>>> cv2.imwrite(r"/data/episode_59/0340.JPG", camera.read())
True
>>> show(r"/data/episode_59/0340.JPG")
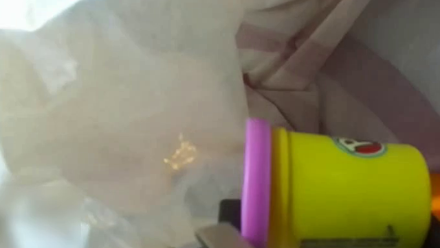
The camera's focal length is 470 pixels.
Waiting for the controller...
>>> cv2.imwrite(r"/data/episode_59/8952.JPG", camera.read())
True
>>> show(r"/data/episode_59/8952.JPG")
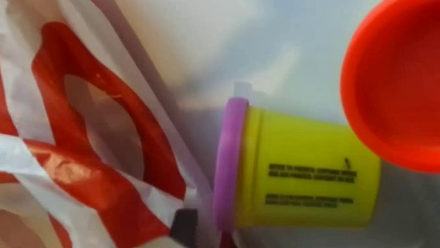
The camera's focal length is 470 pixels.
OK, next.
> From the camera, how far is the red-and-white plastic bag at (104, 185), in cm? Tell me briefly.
Around 15.6 cm.
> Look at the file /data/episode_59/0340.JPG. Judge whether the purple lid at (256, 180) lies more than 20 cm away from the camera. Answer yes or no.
No.
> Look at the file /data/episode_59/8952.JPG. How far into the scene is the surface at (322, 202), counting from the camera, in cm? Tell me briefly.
It's about 16.7 cm away.
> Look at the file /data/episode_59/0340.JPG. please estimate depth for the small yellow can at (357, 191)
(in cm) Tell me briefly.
Close to 13.4 cm.
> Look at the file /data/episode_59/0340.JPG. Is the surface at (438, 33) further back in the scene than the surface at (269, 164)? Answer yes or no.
Yes.
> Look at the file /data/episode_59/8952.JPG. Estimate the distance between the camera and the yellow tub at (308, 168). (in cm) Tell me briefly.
The camera is 16.5 cm from the yellow tub at (308, 168).
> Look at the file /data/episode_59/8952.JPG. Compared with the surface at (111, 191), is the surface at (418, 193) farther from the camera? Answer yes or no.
Yes.
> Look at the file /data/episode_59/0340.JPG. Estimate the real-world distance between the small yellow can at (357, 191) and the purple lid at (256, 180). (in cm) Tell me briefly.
My estimate is 3.1 cm.
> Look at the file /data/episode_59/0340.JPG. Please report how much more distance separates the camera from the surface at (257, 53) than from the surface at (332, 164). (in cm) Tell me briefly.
Just about 7.8 cm.
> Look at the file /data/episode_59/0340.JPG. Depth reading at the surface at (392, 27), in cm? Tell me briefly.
The camera is 20.6 cm from the surface at (392, 27).
